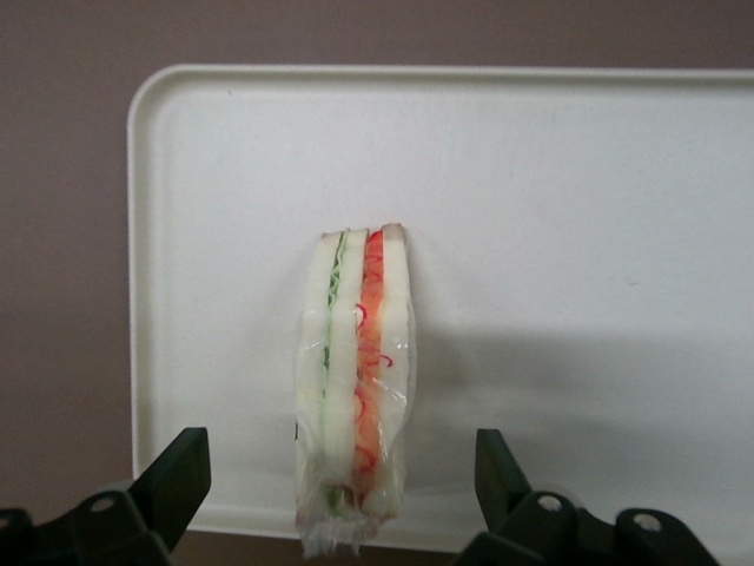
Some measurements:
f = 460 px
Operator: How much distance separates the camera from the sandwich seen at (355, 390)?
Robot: Approx. 7.3 inches.
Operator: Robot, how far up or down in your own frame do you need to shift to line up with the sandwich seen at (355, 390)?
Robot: 0.3 inches up.
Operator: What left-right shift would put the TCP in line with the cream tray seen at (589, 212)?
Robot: 4.9 inches right.
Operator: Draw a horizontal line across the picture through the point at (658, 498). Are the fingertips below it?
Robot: No.
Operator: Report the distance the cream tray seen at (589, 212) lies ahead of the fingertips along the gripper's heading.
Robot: Approx. 3.7 inches.
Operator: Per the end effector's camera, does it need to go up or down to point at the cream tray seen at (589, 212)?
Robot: Up.
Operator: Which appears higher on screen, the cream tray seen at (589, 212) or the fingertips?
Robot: The cream tray seen at (589, 212).
